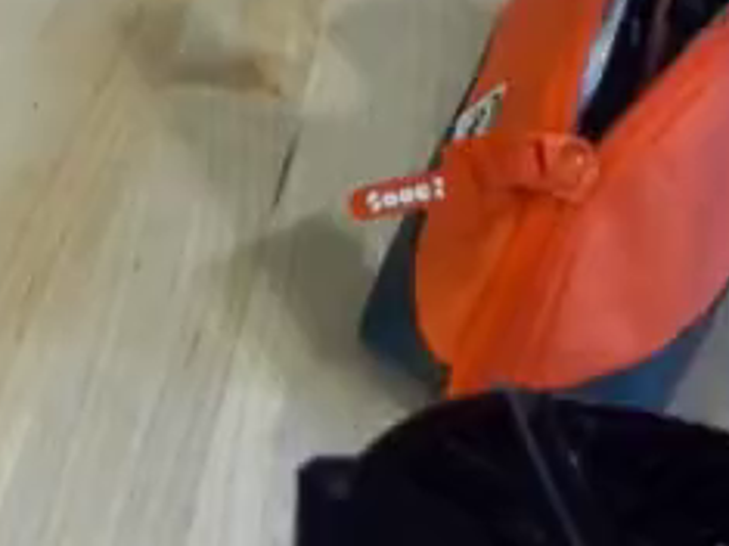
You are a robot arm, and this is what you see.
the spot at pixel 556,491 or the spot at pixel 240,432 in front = spot at pixel 556,491
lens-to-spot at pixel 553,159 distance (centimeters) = 24.8
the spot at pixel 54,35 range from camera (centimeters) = 37.8
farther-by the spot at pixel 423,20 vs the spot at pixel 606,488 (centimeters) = 27.3
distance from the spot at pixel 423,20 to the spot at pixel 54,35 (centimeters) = 12.9
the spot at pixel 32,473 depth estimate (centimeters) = 27.2
